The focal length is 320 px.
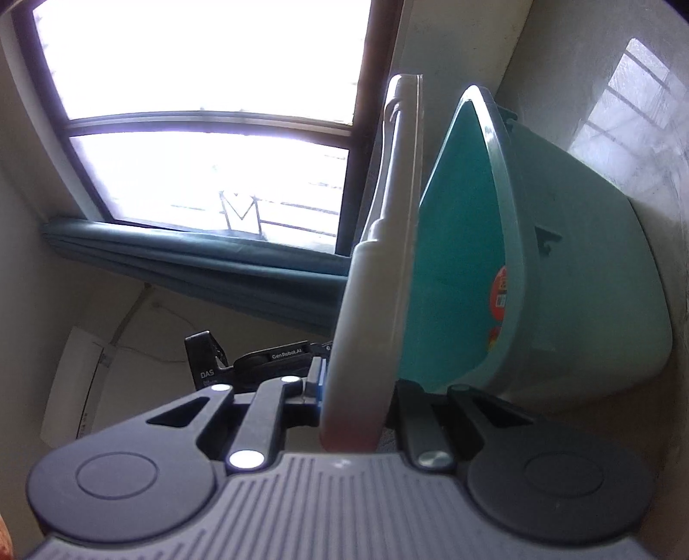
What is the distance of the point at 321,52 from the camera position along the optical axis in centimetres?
68.4

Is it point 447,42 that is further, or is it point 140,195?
point 140,195

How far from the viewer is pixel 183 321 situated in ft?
5.902

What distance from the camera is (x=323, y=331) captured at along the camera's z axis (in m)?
1.291

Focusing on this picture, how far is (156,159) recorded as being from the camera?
1071 millimetres

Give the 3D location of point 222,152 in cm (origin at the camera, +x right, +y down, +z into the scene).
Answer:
(-44.7, -50.3, 102.9)

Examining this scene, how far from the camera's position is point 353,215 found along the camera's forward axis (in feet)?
3.708

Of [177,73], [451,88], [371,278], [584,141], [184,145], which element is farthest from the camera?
[184,145]

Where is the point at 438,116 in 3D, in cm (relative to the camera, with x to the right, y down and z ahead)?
(21.5, -40.2, 64.0)

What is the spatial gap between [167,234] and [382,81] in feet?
3.260

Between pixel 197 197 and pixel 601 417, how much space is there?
1.478 m

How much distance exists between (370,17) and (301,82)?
0.296m

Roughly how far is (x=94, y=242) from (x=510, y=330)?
1696mm

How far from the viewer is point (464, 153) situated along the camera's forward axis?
0.243 metres

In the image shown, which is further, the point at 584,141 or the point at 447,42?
the point at 447,42

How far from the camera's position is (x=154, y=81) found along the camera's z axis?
0.772 m

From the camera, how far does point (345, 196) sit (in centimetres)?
106.4

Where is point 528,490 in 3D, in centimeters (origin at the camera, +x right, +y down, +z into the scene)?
(3.2, 3.5, 4.2)

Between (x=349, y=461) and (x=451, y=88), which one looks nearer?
(x=349, y=461)

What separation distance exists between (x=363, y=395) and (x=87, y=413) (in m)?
2.153

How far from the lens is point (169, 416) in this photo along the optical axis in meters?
0.066

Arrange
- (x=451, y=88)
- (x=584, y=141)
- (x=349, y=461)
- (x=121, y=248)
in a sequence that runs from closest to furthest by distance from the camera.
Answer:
(x=349, y=461) < (x=584, y=141) < (x=451, y=88) < (x=121, y=248)

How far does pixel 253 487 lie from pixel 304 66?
951mm
